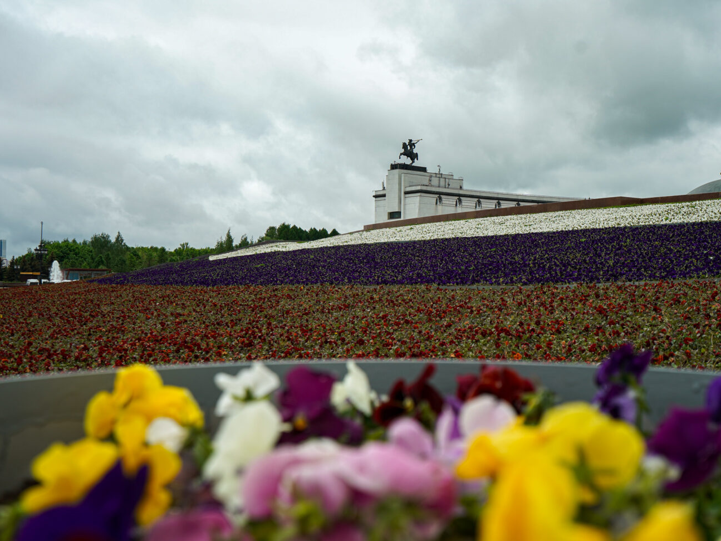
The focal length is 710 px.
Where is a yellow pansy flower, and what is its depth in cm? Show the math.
Pixel: (140, 402)
Endpoints: (87, 407), (192, 397)
Span in pixels = sqrt((192 - 87)^2 + (407 - 397)^2) = 105 px
Real span ≈ 6.8 cm
Depth = focal length * real span / span in pixels = 710 * 6.8 / 105 = 46.0 cm
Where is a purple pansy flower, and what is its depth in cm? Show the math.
Pixel: (690, 446)
Endpoints: (690, 410), (690, 488)
Span in pixels = 488 - 410 = 78 px
Real span ≈ 4.9 cm
Depth = focal length * real span / span in pixels = 710 * 4.9 / 78 = 44.6 cm
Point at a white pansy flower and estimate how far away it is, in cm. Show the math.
Pixel: (240, 448)
Endpoints: (215, 496), (266, 400)
Span in pixels = sqrt((266 - 215)^2 + (496 - 400)^2) = 109 px
Real span ≈ 6.6 cm
Depth = focal length * real span / span in pixels = 710 * 6.6 / 109 = 43.0 cm
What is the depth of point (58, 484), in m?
0.424
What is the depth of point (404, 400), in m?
0.458
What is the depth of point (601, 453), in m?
0.425
